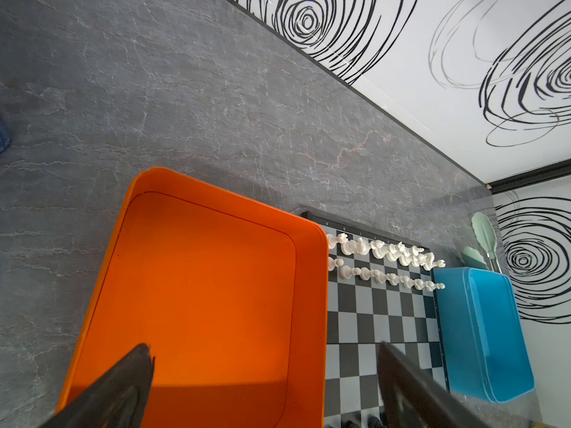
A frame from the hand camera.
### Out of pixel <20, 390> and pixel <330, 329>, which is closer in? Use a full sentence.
Between pixel <20, 390> and pixel <330, 329>, the one more in the foreground is pixel <20, 390>.

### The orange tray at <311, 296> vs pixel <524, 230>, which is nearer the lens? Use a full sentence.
The nearer to the camera, of the orange tray at <311, 296> and pixel <524, 230>, is the orange tray at <311, 296>.

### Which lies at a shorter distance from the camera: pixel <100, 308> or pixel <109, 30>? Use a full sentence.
Of pixel <100, 308> and pixel <109, 30>, nearest the camera position is pixel <100, 308>.

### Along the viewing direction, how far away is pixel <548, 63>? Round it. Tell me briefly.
The distance between the lens and pixel <548, 63> is 46 cm.

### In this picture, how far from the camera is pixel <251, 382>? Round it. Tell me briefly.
The picture puts pixel <251, 382> at a depth of 22 cm.

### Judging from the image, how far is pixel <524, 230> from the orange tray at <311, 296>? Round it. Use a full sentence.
From pixel <524, 230> to the orange tray at <311, 296> it is 81 cm.

